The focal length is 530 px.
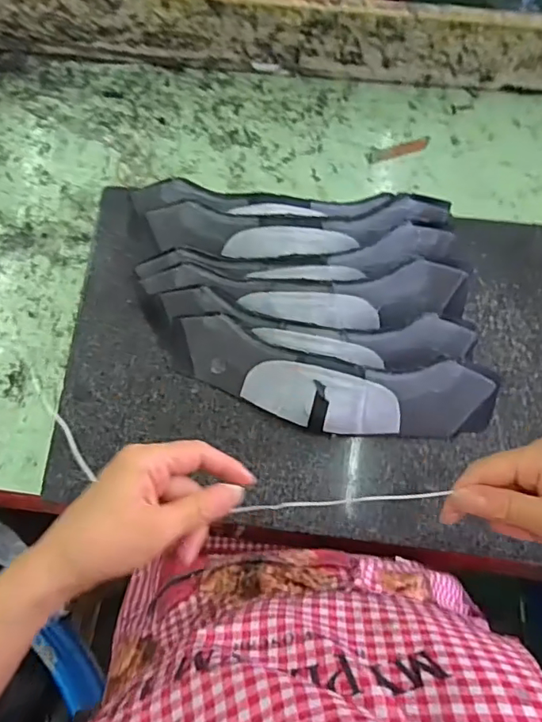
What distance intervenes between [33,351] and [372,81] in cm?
50.3

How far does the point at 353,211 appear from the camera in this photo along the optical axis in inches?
20.39

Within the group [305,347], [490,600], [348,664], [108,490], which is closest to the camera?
[348,664]

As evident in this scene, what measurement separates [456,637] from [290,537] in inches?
13.67

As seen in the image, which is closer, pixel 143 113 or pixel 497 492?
pixel 497 492

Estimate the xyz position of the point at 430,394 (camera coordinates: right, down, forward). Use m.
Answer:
(0.149, 0.031, 0.494)

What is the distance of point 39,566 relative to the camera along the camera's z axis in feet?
0.934

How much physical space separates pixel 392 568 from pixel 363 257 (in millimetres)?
277

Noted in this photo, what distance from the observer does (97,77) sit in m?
0.653

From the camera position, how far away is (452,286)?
1.687 feet

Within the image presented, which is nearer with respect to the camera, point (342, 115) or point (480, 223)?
point (480, 223)

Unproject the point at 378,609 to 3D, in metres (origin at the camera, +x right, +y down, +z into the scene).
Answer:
(0.059, 0.137, 0.290)

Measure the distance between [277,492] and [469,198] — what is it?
388 millimetres

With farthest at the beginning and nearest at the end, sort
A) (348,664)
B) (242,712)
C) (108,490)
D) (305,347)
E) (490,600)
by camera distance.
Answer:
1. (490,600)
2. (305,347)
3. (108,490)
4. (348,664)
5. (242,712)

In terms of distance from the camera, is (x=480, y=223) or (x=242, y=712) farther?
(x=480, y=223)

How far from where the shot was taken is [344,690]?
231 millimetres

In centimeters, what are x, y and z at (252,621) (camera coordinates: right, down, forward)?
(-1.0, 13.7, 27.9)

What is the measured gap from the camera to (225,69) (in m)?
0.645

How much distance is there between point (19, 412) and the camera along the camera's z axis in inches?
22.26

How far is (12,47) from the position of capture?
66.1cm

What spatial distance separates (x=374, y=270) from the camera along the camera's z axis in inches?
19.82

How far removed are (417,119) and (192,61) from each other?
282mm

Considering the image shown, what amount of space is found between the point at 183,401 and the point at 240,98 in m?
0.376
